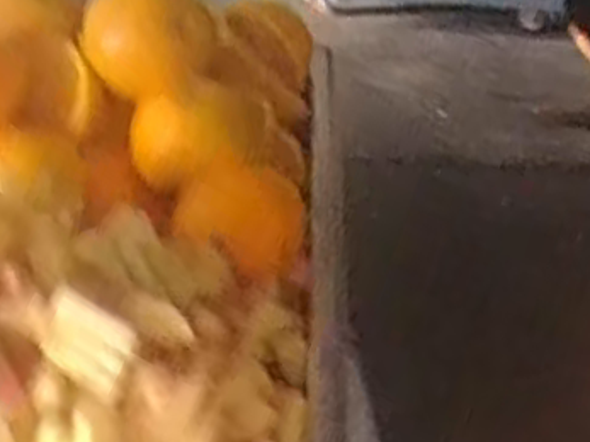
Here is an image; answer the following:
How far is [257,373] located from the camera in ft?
1.631

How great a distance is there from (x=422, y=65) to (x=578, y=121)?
21.97 inches

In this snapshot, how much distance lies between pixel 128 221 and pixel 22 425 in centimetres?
13.2

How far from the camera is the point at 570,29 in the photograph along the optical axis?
2.312m

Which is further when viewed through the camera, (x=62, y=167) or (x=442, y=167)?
(x=442, y=167)

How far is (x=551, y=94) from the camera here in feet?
7.424

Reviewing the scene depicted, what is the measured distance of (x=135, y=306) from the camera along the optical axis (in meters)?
0.468

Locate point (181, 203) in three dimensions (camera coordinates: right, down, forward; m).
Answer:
(-0.062, -0.010, 0.611)

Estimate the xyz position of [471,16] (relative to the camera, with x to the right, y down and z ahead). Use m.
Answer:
(0.388, -0.450, 2.436)

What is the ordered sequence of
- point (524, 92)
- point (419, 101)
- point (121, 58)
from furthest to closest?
point (524, 92), point (419, 101), point (121, 58)

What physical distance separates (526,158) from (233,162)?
1.598 m

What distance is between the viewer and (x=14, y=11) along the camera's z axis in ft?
2.150

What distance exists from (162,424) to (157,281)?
0.295 ft

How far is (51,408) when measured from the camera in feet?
1.435

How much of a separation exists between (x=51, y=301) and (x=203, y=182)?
0.164 meters

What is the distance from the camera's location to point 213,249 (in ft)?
1.872

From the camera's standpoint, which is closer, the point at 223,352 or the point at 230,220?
the point at 223,352

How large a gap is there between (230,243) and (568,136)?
1.731 meters

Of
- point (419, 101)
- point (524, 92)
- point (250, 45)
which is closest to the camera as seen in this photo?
point (250, 45)

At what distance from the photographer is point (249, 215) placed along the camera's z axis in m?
0.600

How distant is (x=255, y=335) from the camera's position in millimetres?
542

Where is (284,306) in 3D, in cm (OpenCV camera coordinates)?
(-0.5, 4.4, 57.2)

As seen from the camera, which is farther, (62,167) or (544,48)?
(544,48)
